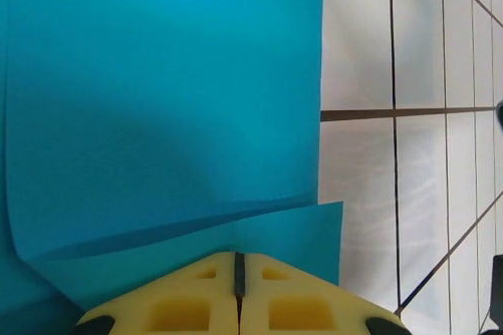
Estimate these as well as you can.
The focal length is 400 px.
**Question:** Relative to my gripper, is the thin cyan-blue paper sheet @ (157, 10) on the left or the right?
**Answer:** My answer: left.

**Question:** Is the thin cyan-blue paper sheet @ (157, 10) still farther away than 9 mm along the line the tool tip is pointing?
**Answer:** yes

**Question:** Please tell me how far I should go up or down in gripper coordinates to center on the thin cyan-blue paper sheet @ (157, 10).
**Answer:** It's 57 mm up.

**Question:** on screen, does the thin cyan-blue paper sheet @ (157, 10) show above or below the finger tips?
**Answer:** In the 2D image, the thin cyan-blue paper sheet @ (157, 10) is above the finger tips.

